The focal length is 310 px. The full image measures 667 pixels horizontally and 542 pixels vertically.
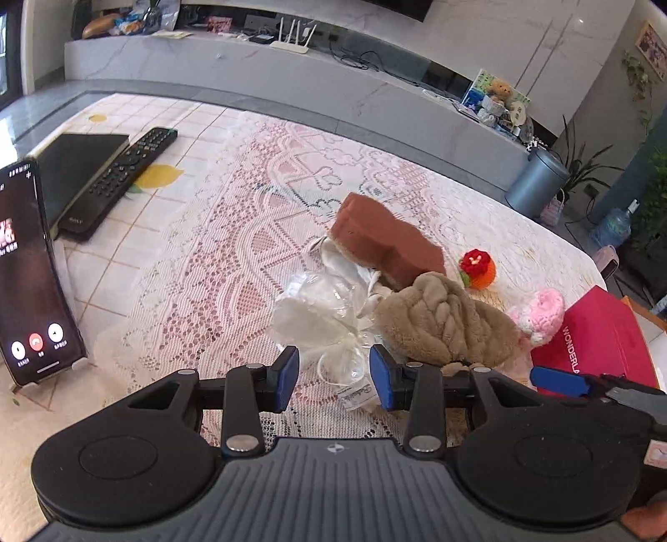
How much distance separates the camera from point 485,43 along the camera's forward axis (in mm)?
1200

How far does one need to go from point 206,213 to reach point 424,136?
5.040 feet

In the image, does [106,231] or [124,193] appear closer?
[106,231]

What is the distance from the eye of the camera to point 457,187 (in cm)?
51.5

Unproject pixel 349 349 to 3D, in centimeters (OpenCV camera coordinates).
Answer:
(1.0, 4.5, 20.3)

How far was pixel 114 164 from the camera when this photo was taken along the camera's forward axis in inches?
11.51

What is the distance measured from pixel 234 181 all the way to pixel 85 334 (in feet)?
0.784

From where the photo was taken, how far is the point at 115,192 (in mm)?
268

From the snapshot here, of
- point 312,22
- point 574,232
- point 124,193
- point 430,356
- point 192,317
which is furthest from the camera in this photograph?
point 574,232

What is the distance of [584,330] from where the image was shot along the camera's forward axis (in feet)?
0.813

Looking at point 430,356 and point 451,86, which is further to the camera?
point 451,86

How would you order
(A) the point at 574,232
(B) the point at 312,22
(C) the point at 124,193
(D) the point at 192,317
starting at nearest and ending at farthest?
(D) the point at 192,317 < (C) the point at 124,193 < (B) the point at 312,22 < (A) the point at 574,232

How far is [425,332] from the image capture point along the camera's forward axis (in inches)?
8.13

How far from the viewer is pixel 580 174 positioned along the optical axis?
58.17 inches

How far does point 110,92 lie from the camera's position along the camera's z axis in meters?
1.182

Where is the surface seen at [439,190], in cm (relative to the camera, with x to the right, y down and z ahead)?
(17.4, -14.8, 48.0)

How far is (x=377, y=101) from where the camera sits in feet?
4.608

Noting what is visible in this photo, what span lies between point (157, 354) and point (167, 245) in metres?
0.111

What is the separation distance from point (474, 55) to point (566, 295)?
1.589m

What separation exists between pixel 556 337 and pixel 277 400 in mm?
331

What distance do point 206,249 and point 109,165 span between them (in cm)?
19.7

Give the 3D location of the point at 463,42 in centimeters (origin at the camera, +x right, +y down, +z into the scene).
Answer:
(71.5, -131.5, 123.3)

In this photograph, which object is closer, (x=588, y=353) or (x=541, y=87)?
(x=588, y=353)
